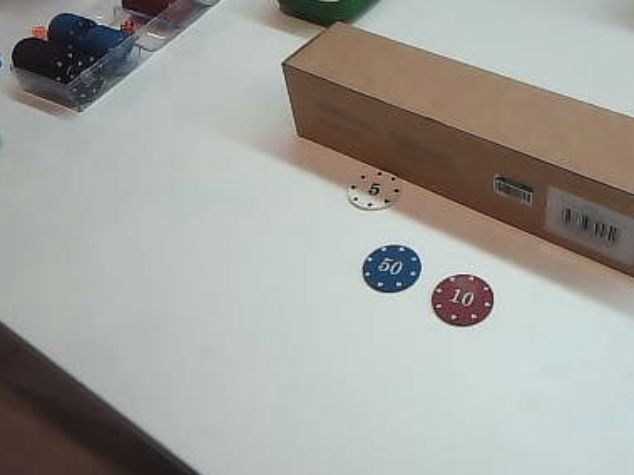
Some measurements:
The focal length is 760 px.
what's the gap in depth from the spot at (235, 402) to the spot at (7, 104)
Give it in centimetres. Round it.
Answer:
24 cm
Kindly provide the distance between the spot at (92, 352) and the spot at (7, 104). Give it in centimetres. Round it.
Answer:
30 cm
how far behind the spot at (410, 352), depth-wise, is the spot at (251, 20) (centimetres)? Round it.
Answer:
27 cm
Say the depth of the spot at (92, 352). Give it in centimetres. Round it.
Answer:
49 cm
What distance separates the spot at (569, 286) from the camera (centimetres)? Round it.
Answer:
46 cm
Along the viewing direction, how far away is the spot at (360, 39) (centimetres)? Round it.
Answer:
56 cm
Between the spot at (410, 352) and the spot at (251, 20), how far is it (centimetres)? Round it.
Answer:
40 cm
